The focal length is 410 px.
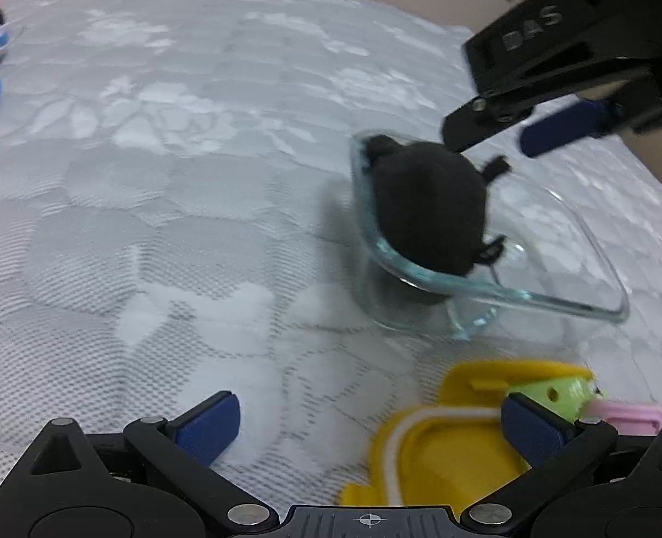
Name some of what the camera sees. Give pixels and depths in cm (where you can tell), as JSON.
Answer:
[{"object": "glass dish", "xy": [561, 296]}, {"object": "yellow lid", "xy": [451, 444], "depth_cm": 17.4}]

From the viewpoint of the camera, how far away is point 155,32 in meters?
0.422

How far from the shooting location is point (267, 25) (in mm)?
542

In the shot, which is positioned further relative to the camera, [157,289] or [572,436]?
[157,289]

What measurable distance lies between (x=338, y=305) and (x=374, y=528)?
16.2 centimetres

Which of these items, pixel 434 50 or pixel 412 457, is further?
pixel 434 50

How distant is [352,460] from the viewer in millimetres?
160

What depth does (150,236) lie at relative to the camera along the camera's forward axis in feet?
0.688

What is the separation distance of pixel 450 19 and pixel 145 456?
7.434 ft

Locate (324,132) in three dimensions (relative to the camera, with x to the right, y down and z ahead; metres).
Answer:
(-0.007, -0.118, 0.343)

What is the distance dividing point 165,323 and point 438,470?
0.461 ft

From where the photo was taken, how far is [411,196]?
20.7cm

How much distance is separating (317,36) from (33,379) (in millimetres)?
593

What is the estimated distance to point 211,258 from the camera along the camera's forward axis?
0.213 meters

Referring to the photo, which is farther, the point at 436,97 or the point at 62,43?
the point at 436,97

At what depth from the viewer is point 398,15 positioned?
3.129ft

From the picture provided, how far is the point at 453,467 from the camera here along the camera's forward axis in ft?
0.544

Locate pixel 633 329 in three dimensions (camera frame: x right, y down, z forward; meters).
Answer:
(0.281, 0.052, 0.306)
